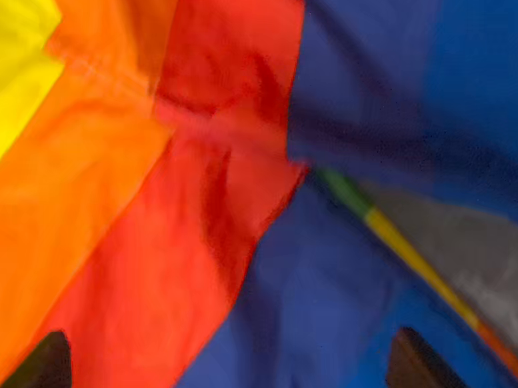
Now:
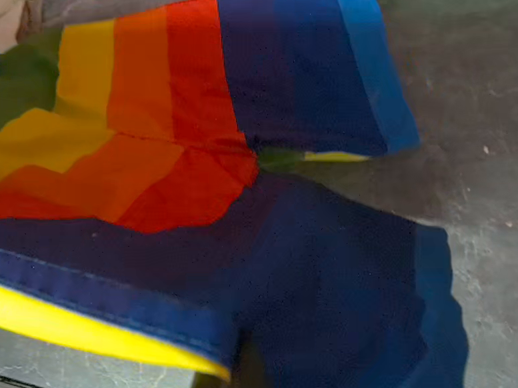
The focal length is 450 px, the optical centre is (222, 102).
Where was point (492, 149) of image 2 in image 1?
out of view
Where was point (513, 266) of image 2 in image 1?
out of view
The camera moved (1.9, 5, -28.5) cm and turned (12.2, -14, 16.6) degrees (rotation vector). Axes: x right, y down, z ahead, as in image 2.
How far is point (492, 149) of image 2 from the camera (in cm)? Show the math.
Match in image 1: out of view, so can't triangulate
Depth ≈ 42.4 cm
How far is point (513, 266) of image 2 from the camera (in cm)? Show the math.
Match in image 1: out of view, so can't triangulate
Depth ≈ 38.9 cm
